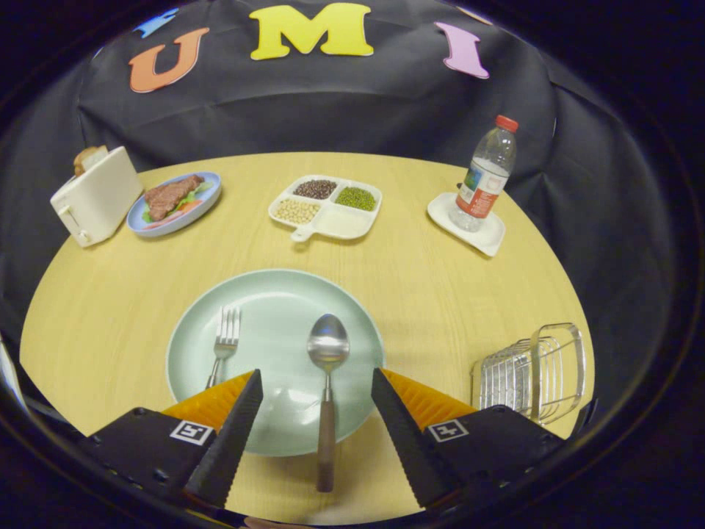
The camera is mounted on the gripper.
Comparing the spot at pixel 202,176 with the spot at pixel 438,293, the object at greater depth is the spot at pixel 202,176.
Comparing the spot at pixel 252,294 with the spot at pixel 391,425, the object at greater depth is the spot at pixel 252,294.
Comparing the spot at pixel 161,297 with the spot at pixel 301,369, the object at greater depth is the spot at pixel 161,297.
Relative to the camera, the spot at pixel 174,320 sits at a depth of 8 inches.
